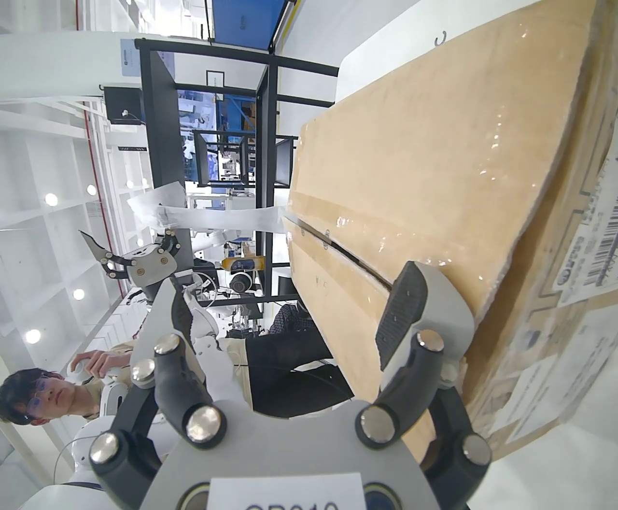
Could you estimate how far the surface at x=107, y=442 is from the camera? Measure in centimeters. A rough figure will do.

About 6 cm.

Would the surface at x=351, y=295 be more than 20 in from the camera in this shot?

No.

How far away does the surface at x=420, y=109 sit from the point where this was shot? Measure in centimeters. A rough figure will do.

About 11 cm.

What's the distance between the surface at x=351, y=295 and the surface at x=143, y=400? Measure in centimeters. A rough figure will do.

About 14 cm.

